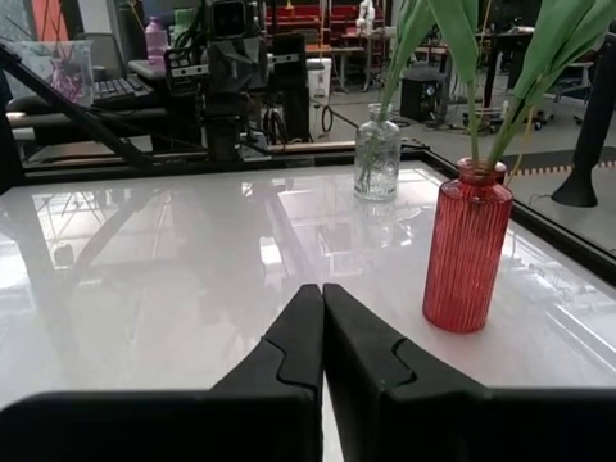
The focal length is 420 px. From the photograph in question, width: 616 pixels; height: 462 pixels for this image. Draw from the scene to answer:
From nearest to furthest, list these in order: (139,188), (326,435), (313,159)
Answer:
1. (326,435)
2. (139,188)
3. (313,159)

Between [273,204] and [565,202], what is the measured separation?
293.6 cm

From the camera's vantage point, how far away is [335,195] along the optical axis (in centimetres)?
63.7

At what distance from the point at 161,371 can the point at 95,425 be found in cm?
29.5

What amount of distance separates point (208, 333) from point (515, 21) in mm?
5752

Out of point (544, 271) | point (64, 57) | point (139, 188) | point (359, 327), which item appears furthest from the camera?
point (64, 57)

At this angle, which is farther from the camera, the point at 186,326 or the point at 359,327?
the point at 186,326

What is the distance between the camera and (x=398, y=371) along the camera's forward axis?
0.06m

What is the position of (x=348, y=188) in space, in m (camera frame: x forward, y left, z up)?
(0.667, -0.063, 0.069)

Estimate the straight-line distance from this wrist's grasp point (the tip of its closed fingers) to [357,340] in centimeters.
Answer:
3.6

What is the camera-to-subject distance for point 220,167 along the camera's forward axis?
745mm

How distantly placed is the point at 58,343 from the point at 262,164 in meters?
0.51

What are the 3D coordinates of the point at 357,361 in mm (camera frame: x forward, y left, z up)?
(71, -8, -22)

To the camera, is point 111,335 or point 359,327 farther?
point 111,335

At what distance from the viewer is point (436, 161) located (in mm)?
777

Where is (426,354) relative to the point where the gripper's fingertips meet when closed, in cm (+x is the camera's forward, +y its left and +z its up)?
(-4.0, -1.6, -0.2)

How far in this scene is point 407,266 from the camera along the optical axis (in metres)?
0.44

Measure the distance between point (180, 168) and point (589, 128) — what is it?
9.406ft

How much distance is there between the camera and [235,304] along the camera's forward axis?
0.38 m

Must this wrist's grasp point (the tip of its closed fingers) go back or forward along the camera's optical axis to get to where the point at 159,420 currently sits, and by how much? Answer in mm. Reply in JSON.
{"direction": "back", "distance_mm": 76}

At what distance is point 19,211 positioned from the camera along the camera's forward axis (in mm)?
582

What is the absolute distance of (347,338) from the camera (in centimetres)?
7.6

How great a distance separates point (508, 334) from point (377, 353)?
318 mm

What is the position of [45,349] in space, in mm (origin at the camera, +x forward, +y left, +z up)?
(319, 212, -96)

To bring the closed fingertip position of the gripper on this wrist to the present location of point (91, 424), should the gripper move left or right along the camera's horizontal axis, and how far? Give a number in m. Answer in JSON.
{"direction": "left", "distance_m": 0.022}

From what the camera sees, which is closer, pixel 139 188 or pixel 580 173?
pixel 139 188

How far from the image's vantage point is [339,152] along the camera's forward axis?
0.83 m
